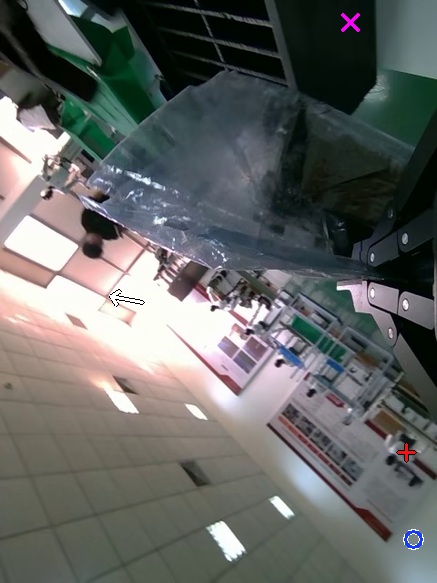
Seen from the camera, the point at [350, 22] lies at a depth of 0.41 metres.
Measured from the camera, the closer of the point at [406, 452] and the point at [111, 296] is the point at [406, 452].
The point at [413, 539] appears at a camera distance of 6.28 metres.
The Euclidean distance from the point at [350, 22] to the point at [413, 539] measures 8.22 metres.
